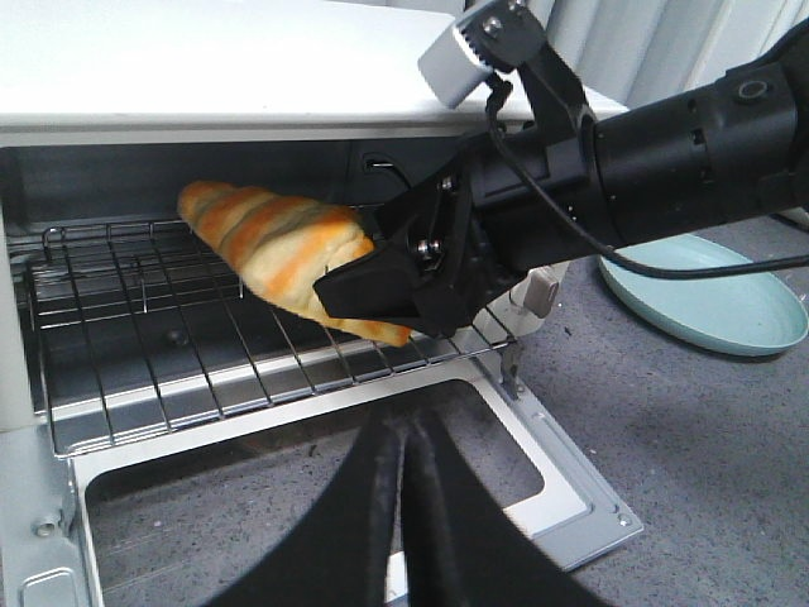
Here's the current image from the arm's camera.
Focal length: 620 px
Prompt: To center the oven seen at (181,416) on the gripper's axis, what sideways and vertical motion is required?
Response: Aligning the claw with the oven seen at (181,416) in the gripper's own frame takes 112 mm left and 108 mm down.

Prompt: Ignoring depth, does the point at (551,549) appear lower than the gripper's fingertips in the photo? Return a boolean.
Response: True.

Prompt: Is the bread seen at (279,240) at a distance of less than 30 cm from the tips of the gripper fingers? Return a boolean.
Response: true

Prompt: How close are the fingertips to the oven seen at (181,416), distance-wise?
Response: The distance separating the oven seen at (181,416) from the fingertips is 240 mm.

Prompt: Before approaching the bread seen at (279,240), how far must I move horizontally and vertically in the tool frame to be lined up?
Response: In gripper coordinates, pointing the fingers straight at the bread seen at (279,240) calls for a shift of 62 mm left and 24 mm down.

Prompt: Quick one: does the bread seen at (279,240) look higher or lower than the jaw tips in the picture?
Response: The bread seen at (279,240) is higher in the picture.

